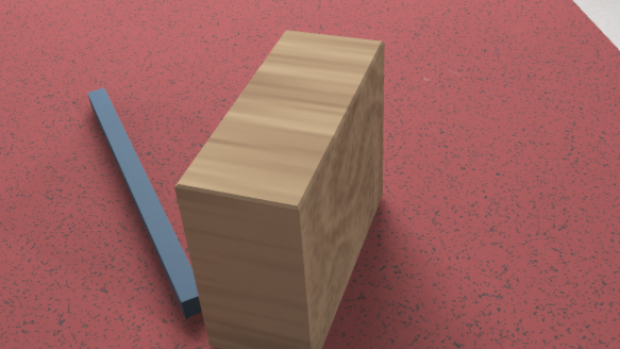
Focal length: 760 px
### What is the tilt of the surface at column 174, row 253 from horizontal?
0 deg

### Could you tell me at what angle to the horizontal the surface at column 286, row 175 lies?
0 deg

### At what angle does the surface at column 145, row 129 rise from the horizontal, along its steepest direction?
0 deg

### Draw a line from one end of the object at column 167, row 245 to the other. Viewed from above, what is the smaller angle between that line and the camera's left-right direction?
65 deg

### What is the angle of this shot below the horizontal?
39 deg

